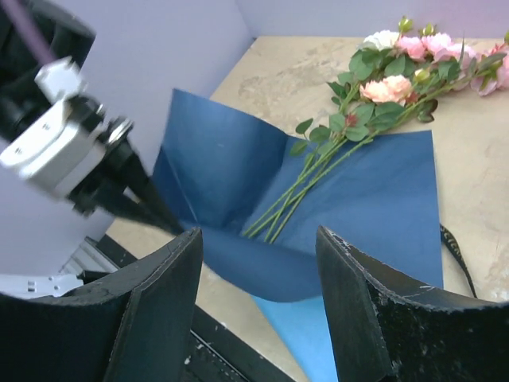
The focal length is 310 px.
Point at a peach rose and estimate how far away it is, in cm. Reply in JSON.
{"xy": [410, 45], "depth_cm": 58.8}
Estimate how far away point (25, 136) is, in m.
0.185
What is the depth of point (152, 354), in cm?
8.1
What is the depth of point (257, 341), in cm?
47.4
